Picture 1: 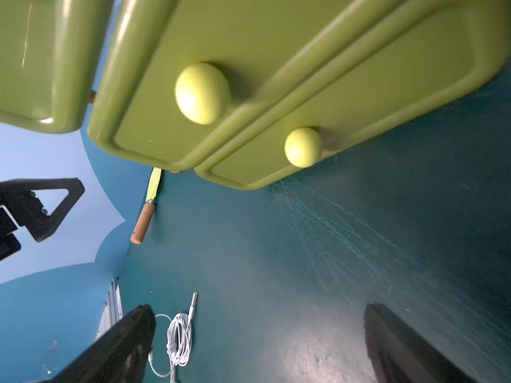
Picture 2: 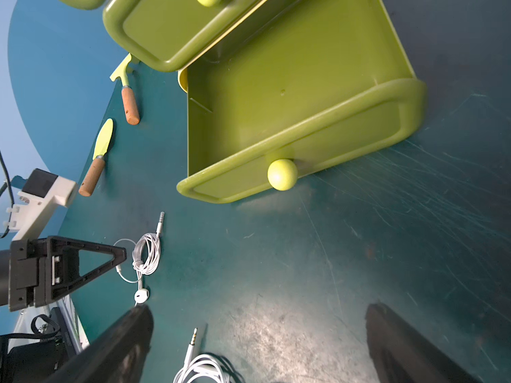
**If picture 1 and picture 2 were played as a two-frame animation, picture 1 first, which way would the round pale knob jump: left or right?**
Right.

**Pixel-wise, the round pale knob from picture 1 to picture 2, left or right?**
Right.

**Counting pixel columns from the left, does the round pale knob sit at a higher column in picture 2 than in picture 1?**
Yes.

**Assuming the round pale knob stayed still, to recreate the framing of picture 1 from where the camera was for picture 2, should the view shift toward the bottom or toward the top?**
Toward the bottom.

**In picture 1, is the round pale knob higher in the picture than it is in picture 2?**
Yes.

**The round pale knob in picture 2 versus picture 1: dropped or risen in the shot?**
Dropped.

